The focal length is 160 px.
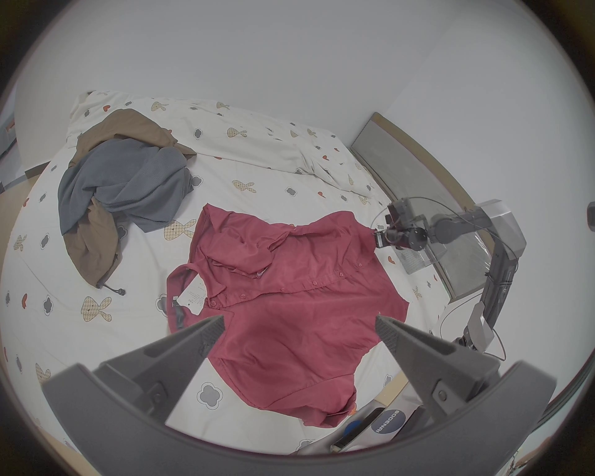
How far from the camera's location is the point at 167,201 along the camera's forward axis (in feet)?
1.010

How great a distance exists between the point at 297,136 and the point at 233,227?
0.710m

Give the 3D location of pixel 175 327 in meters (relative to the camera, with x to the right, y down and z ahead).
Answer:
(-0.209, 0.151, 0.213)

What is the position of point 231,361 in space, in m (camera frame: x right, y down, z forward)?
(-0.117, 0.218, 0.232)

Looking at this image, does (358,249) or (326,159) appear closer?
(358,249)

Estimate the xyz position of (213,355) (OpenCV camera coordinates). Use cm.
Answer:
(-14.8, 20.4, 22.4)

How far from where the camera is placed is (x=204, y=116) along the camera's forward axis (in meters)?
0.526

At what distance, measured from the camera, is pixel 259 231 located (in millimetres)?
375

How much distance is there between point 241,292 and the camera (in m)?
0.308

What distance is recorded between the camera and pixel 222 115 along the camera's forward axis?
623 millimetres

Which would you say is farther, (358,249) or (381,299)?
(358,249)

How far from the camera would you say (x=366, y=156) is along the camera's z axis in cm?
121.5

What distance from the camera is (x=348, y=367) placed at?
0.269 metres

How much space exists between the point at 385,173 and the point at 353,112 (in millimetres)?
555

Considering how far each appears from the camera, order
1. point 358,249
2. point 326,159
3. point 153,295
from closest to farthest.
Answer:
1. point 153,295
2. point 358,249
3. point 326,159

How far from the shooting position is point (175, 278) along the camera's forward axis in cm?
24.8

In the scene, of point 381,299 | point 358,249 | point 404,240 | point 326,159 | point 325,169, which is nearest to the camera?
point 404,240

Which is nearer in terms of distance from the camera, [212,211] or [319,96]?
[212,211]

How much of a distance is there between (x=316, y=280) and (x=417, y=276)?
586 millimetres

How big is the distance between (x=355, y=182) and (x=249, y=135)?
1.792ft

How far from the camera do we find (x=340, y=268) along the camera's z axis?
1.506ft

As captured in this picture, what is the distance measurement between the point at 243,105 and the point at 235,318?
1.075 meters

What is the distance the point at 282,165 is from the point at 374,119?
109.4cm
